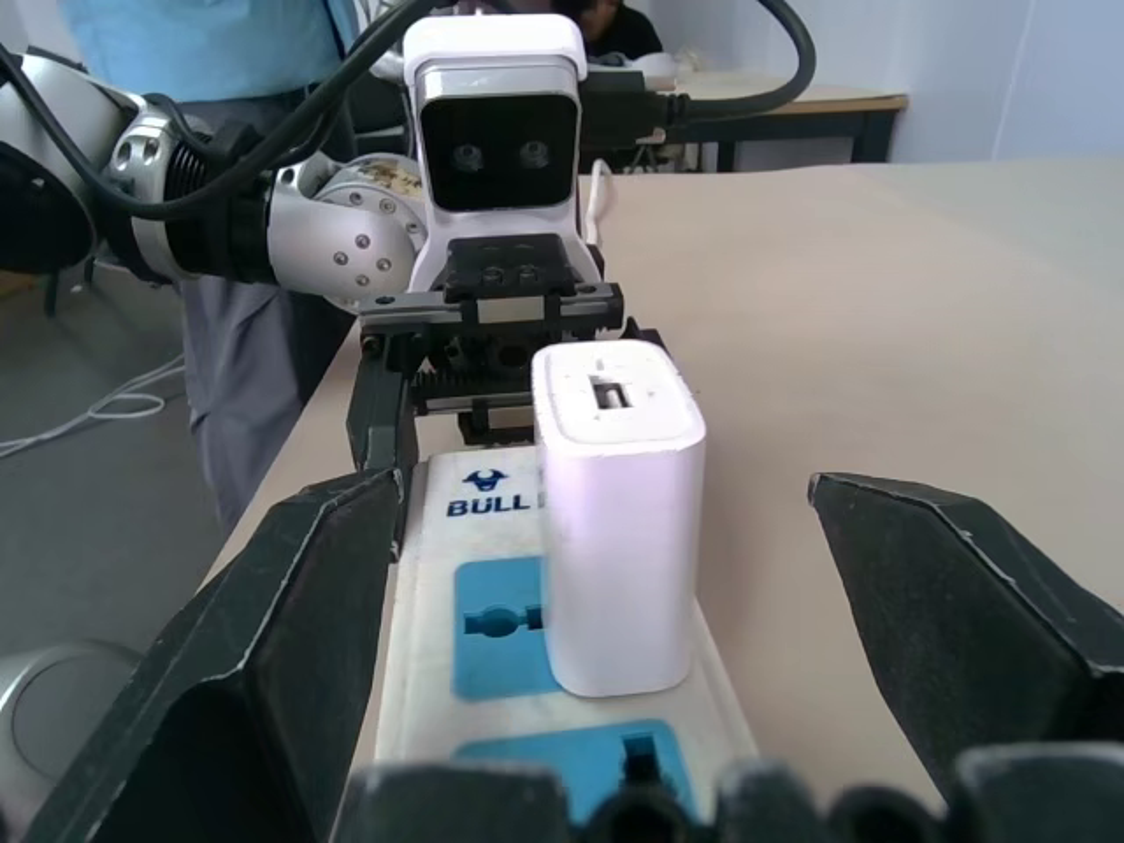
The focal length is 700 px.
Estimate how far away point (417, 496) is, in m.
0.163
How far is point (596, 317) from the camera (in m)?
0.193
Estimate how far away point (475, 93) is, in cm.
17.2
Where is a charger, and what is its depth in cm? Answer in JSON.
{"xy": [615, 510], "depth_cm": 9.6}
